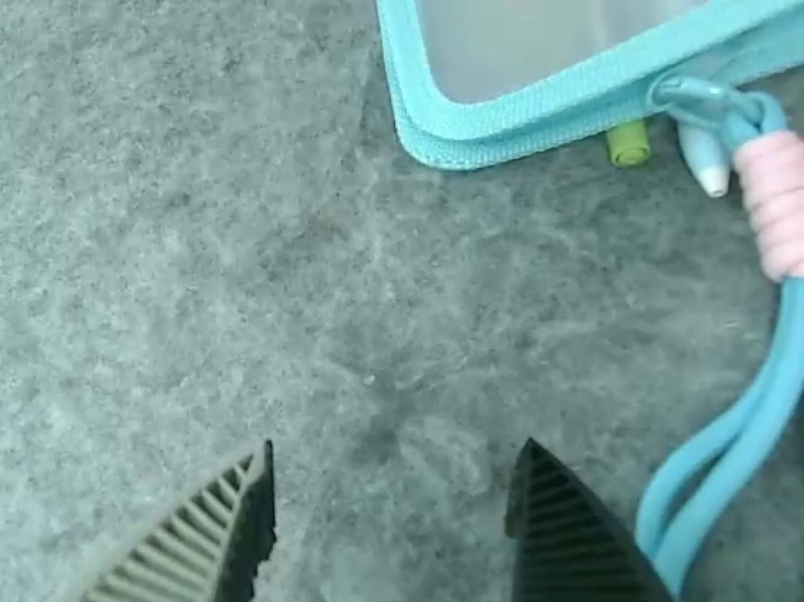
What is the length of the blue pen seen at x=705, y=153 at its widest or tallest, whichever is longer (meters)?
0.020m

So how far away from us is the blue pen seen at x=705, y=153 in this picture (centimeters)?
15.9cm

